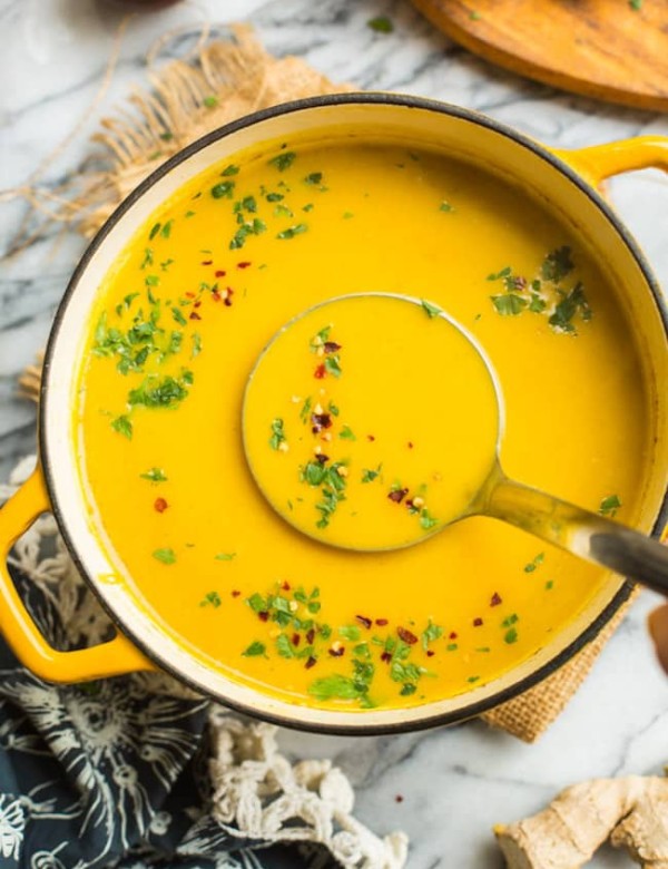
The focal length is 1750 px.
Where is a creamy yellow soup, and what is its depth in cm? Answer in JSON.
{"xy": [203, 423], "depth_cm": 69.7}
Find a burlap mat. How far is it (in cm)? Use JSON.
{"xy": [169, 132], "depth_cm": 76.1}
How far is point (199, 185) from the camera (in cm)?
69.5
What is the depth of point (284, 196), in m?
0.698
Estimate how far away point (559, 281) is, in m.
0.690
